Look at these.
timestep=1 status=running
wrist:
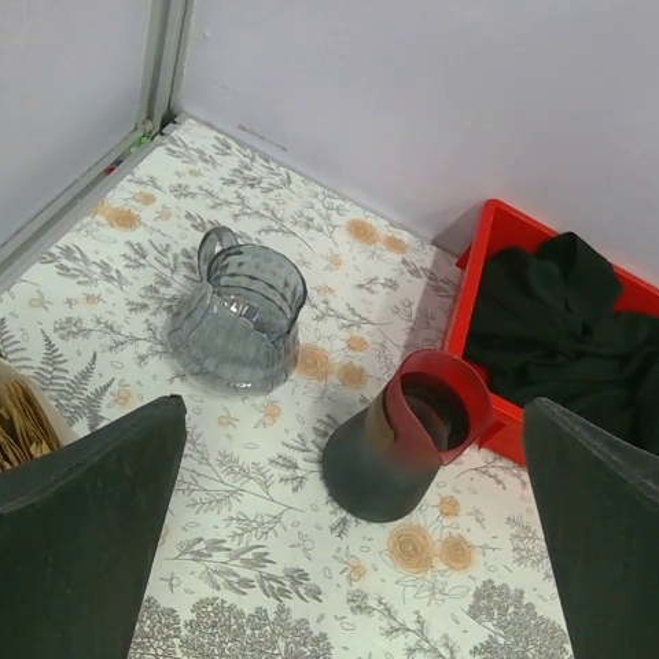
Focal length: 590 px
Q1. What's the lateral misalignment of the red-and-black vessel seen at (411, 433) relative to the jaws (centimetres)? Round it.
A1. 3 right

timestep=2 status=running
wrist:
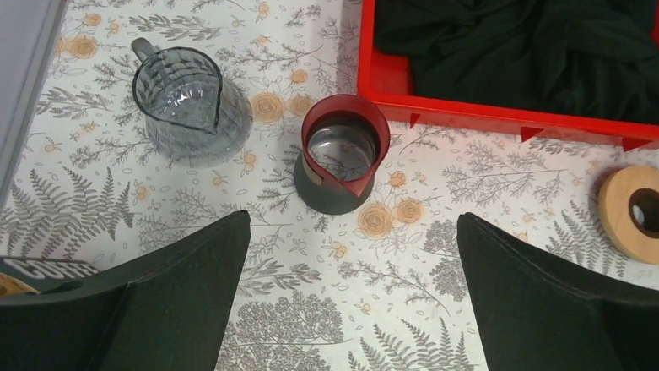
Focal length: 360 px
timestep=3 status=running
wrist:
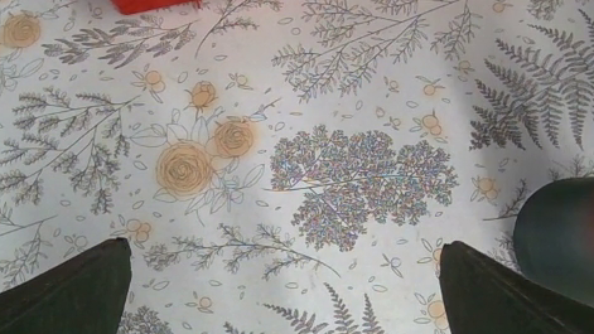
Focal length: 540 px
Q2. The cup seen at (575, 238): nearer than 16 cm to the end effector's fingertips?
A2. no

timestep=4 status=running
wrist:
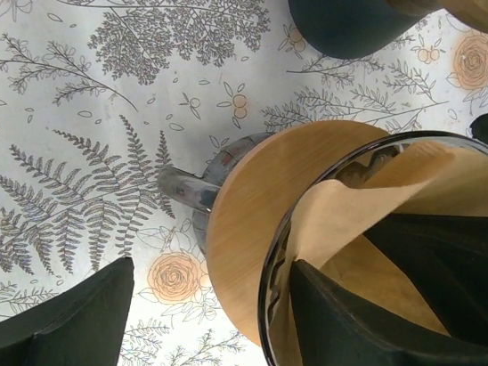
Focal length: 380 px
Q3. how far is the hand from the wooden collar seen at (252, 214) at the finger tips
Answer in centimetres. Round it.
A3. 4

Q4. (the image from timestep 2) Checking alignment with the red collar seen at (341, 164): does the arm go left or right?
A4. left

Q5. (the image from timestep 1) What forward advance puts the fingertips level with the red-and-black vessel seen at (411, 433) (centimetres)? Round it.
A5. 11

